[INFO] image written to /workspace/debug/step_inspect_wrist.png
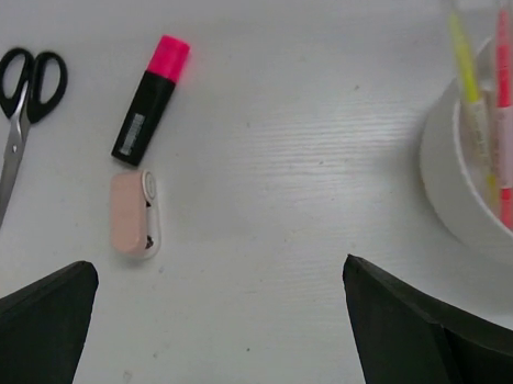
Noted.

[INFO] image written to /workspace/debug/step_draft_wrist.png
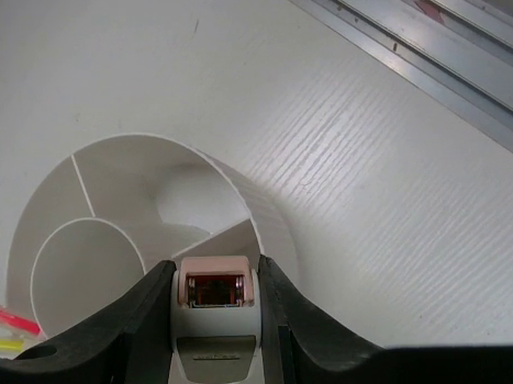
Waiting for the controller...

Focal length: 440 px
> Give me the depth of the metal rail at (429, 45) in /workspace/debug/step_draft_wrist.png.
About 282 mm
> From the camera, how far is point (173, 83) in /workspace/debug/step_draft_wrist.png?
About 319 mm
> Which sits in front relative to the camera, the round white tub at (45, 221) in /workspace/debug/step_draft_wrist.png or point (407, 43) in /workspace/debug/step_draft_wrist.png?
The round white tub at (45, 221) in /workspace/debug/step_draft_wrist.png
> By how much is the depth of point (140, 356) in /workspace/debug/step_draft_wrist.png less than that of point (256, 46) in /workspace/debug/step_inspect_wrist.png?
284 mm
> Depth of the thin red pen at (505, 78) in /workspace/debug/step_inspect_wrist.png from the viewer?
About 219 mm
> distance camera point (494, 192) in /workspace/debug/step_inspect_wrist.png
About 251 mm
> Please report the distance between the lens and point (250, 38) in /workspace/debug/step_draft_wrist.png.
About 305 mm
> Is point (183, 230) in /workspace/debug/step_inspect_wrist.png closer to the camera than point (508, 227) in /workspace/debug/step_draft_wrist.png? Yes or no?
No
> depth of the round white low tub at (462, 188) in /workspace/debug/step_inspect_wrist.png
About 234 mm
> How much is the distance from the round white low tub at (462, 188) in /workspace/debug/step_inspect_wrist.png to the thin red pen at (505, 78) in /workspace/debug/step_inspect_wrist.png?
About 57 mm
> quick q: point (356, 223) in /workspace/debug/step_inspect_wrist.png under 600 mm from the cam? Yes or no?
Yes
